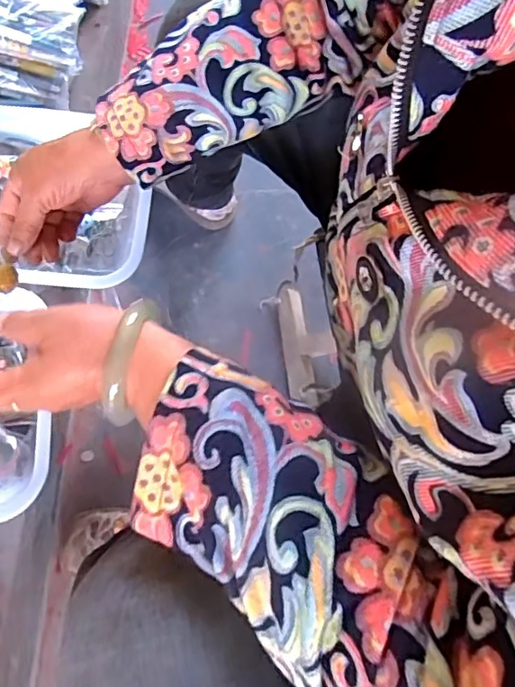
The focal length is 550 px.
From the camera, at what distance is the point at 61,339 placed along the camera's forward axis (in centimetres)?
33.1

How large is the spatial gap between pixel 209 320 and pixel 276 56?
528 mm

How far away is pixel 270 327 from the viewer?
2.824 feet

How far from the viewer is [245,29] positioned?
0.34m

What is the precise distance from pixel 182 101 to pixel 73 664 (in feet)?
1.08

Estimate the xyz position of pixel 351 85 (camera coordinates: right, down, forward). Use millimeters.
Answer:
(71, -192, 387)

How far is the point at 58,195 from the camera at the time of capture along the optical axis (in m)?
0.39

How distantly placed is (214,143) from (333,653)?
0.30 m

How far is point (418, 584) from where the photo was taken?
29.5cm

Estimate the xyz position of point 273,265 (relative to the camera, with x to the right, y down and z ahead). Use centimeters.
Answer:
(2.1, -13.3, 87.7)

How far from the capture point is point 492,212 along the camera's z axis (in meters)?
0.18

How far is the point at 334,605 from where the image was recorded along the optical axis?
11.64 inches

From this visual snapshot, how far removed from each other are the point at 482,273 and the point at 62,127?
23.51 inches

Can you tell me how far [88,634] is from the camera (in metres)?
0.34

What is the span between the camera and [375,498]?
0.32m

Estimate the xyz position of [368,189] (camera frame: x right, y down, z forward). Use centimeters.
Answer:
(5.6, -8.1, 28.2)
